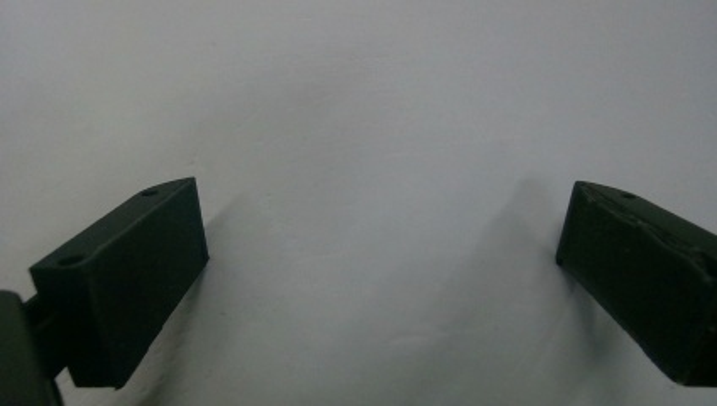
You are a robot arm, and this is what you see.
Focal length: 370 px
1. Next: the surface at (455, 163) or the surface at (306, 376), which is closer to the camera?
The surface at (306, 376), by the look of it.
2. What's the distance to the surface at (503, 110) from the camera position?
The depth is 11.8 cm.
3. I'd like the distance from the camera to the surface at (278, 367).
8.6 cm.
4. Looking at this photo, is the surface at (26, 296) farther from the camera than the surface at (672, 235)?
Yes.
